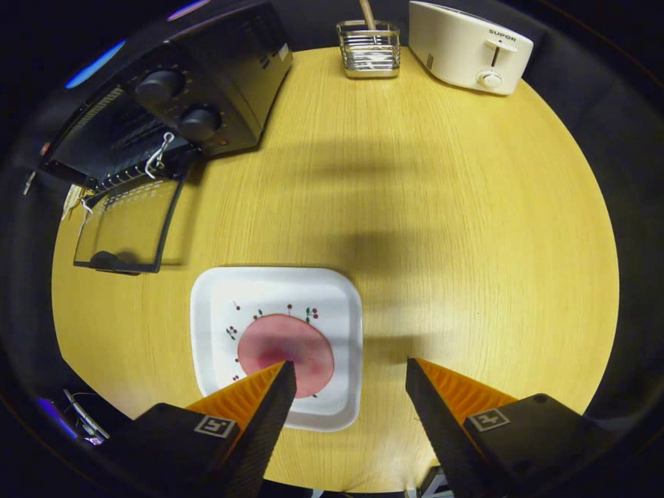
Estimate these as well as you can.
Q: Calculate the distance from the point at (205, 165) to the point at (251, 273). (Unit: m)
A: 0.184 meters.
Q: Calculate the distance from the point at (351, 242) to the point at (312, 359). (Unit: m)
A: 0.123 meters.
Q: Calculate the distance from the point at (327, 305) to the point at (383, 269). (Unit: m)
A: 0.060 meters.
